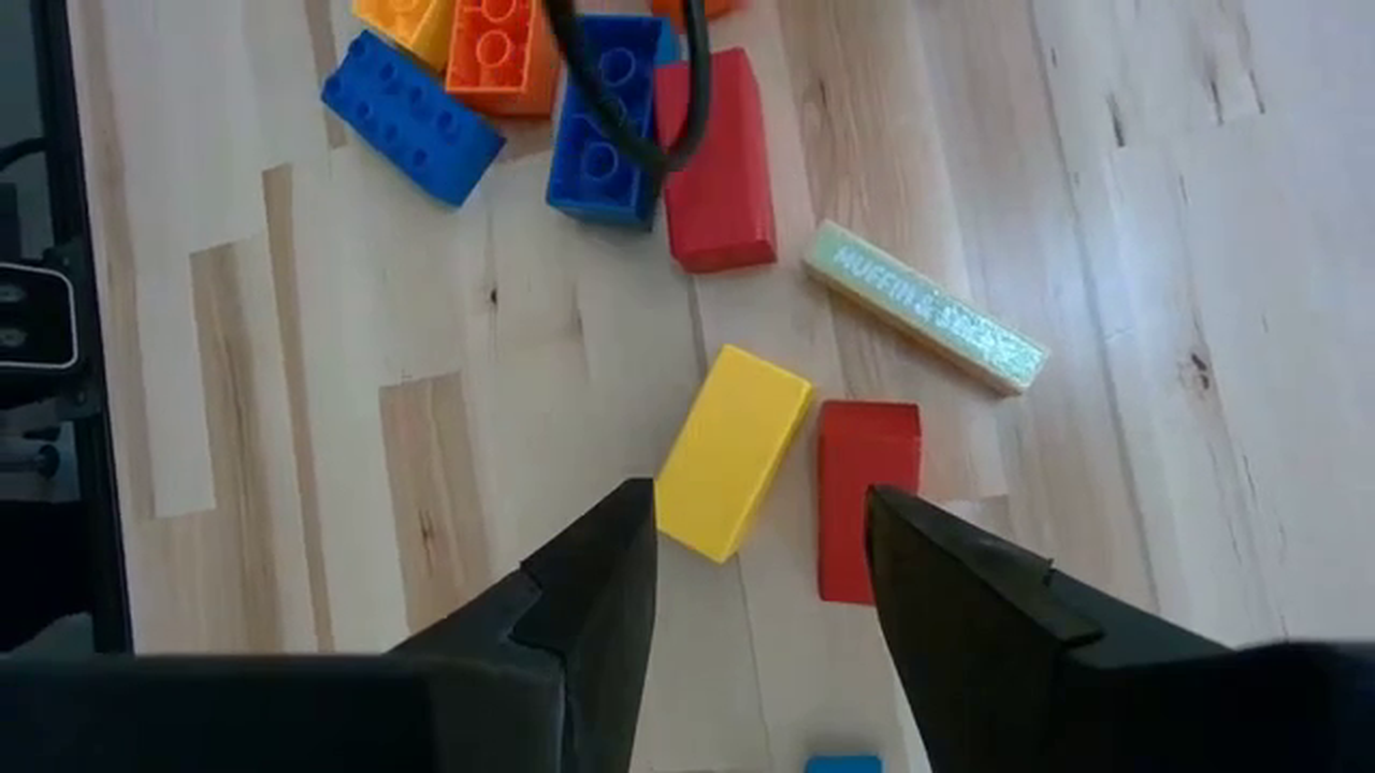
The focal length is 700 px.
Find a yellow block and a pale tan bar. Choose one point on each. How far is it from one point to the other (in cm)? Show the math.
Yellow block: at (731, 454), depth ~ 20.5 cm
Pale tan bar: at (924, 312), depth ~ 19.8 cm
Offset across the image ~ 6.8 cm
Depth offset = 20.5 - 19.8 = 0.7 cm
Total distance = sqrt(offset across the image**2 + depth offset**2) = sqrt(6.8**2 + 0.7**2) = 6.8 cm
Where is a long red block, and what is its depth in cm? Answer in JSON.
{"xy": [714, 159], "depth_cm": 20.9}
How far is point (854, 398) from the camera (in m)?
0.226
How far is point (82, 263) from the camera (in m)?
0.312
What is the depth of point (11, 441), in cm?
31.1
